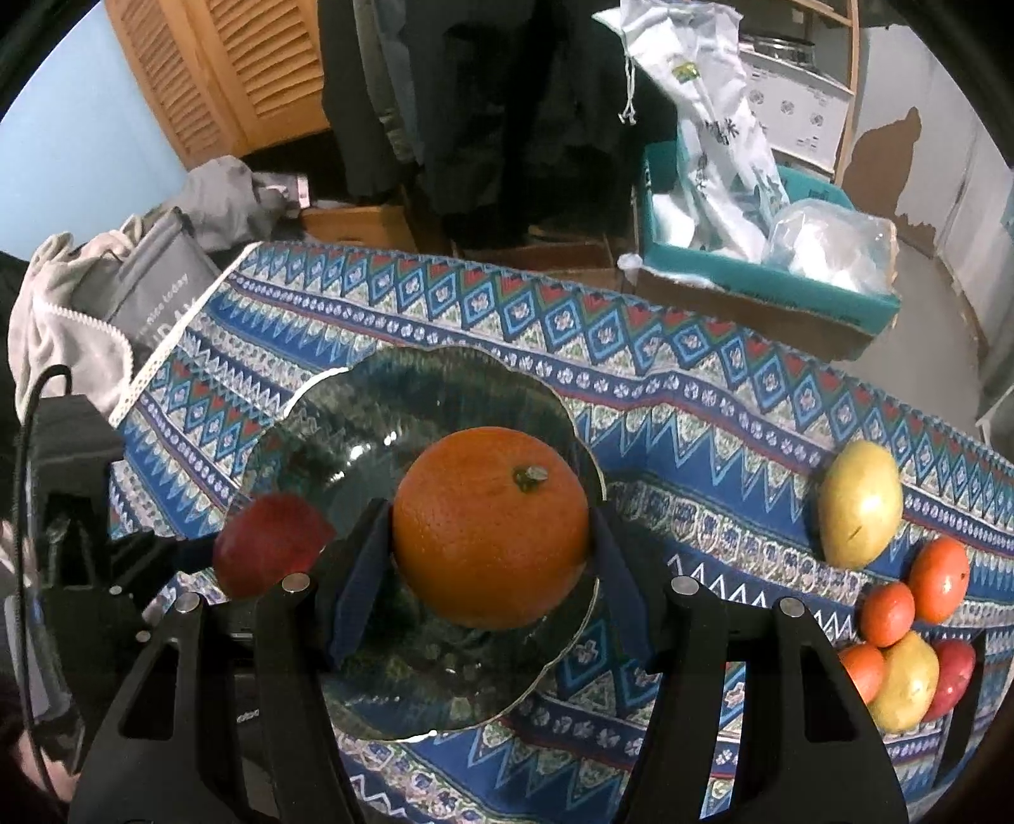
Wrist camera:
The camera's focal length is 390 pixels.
The patterned cloth seen at (709, 424) to the orange seen at (491, 510), how far? Roughly is fine. Reply in plain English.
The estimated distance from the orange seen at (491, 510) to the patterned cloth seen at (709, 424) is 18cm.
Is the width of the orange seen at (491, 510) above 3.5cm? Write 1 for yes and 0 for no.
1
Which one is more in the foreground, the orange seen at (491, 510) or the teal crate seen at (755, 281)? Reply in plain English.
Of the teal crate seen at (755, 281) and the orange seen at (491, 510), the one nearer the lens is the orange.
